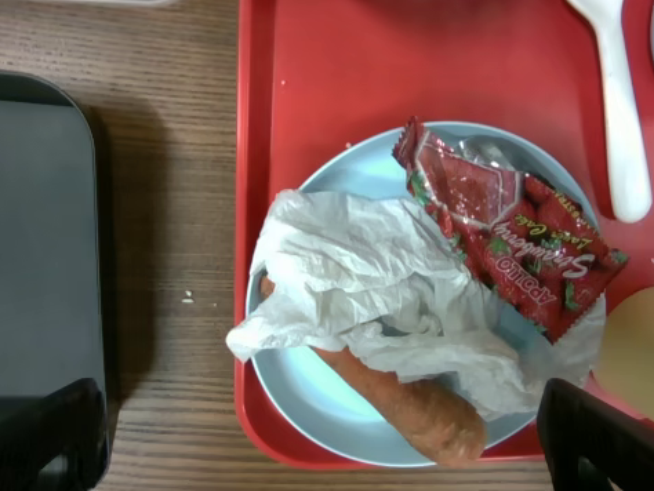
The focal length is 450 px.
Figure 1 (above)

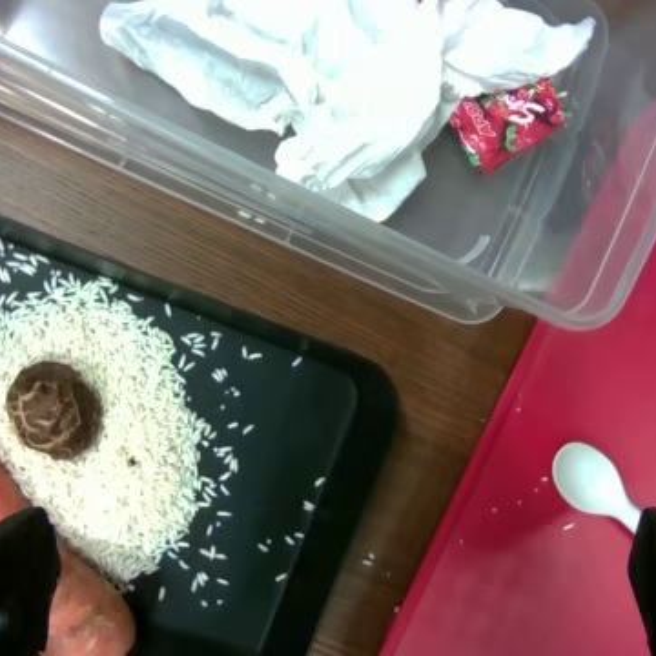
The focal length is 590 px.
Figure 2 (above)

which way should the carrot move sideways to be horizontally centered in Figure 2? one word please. right
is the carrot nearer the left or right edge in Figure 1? right
